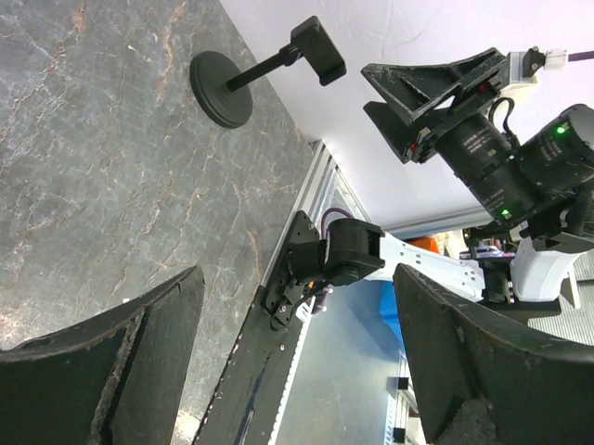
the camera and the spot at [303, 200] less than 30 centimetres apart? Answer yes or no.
No
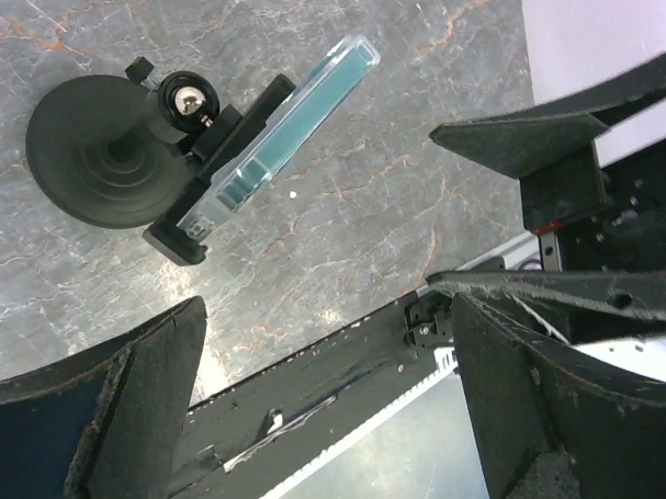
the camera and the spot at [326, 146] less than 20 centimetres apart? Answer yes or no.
No
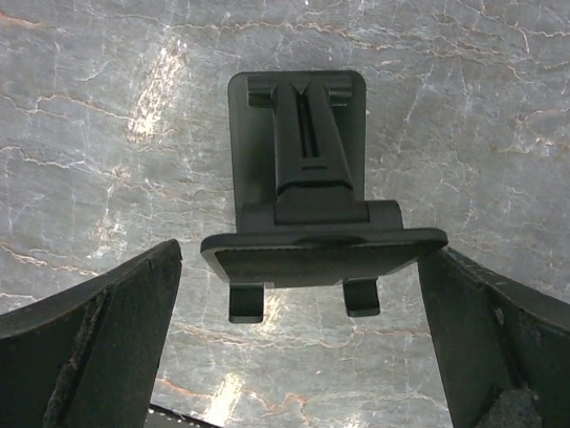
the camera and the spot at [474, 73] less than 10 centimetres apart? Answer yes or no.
No
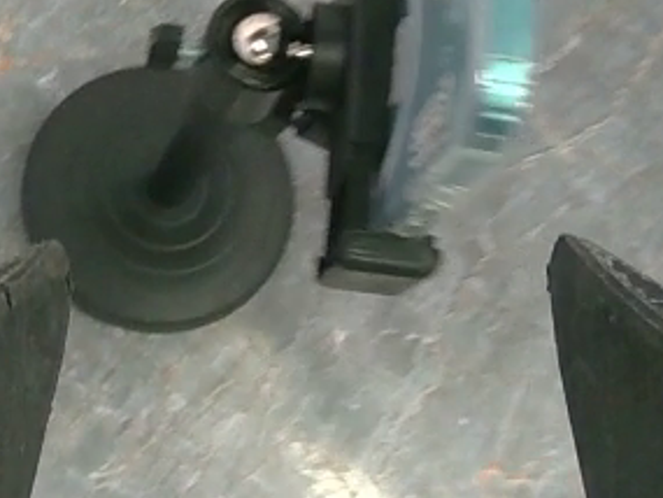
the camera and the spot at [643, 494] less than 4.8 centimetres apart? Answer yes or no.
No
